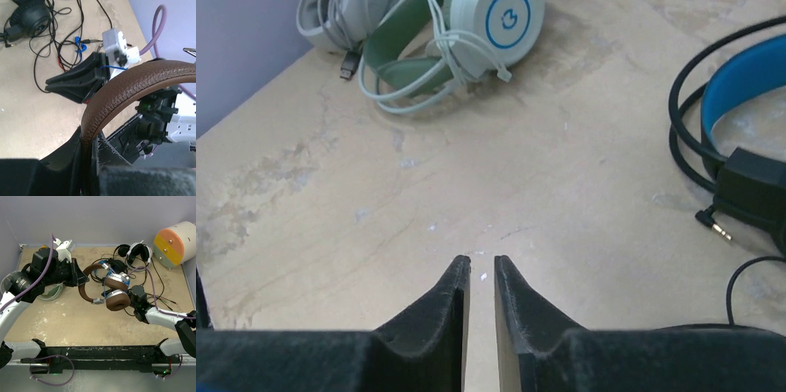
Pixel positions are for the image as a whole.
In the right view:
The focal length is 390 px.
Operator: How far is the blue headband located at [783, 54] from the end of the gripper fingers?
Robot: 28.7 cm
